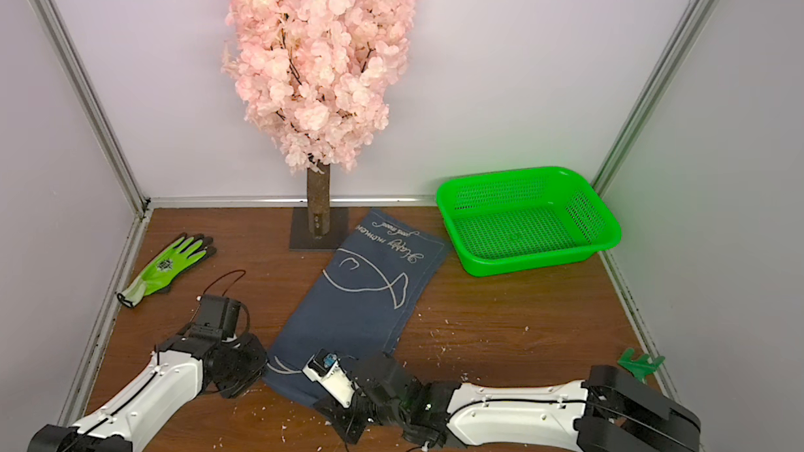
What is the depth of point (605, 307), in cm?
105.1
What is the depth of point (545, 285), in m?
1.078
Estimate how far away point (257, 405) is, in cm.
89.4
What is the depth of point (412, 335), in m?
0.986
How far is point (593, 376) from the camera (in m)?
0.494
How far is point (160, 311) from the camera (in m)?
1.038
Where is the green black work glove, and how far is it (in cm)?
(190, 249), 111.5 cm
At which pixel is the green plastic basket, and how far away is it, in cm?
(522, 220), 119.0 cm
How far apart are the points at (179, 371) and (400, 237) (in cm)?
69.4
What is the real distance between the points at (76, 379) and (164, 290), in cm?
25.0
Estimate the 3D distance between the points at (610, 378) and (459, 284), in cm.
59.4
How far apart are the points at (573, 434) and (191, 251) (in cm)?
88.1
